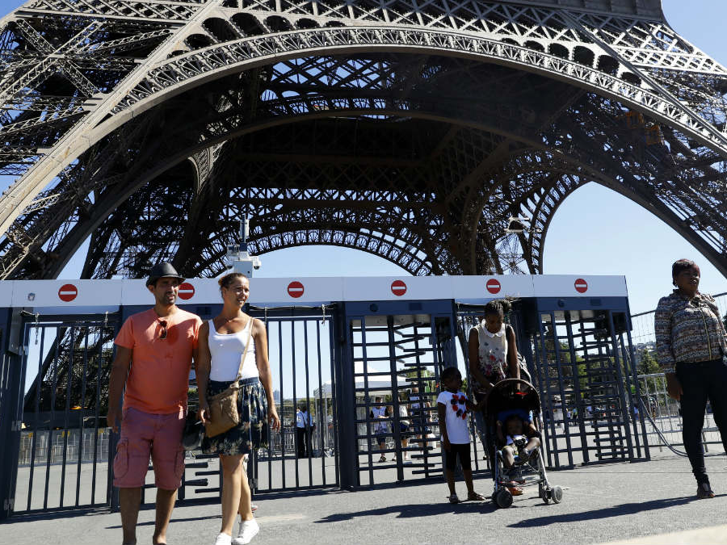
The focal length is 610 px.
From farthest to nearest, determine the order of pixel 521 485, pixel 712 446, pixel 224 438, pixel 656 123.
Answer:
pixel 656 123 > pixel 712 446 > pixel 521 485 > pixel 224 438

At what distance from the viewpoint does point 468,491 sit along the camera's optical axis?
18.2ft

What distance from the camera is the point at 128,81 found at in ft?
43.1

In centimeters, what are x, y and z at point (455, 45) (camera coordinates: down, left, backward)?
(-637, -258, -1703)

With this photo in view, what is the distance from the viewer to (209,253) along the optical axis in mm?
31782

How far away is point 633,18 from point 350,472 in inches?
781

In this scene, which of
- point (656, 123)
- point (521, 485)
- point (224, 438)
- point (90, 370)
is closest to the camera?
point (224, 438)

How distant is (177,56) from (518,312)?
10.3 m

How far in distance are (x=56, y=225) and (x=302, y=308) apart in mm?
8002

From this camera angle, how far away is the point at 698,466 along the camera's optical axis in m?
4.29

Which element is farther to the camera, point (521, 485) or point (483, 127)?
point (483, 127)

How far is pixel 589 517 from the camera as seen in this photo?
12.8 feet

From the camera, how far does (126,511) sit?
3382mm

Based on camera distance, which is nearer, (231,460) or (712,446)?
(231,460)

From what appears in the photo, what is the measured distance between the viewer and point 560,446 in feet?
44.1

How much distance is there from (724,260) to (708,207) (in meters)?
1.93

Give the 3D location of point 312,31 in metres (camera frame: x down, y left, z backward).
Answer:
(-6.08, 1.28, -15.53)

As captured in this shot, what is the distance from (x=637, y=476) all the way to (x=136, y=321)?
17.0 ft

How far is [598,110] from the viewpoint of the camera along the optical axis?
1986 centimetres

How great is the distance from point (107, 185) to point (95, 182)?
184 centimetres

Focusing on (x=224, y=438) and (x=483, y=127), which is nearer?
(x=224, y=438)

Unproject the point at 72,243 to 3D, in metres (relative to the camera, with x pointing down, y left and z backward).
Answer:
(-0.70, 6.96, -15.08)

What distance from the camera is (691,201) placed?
61.7 feet
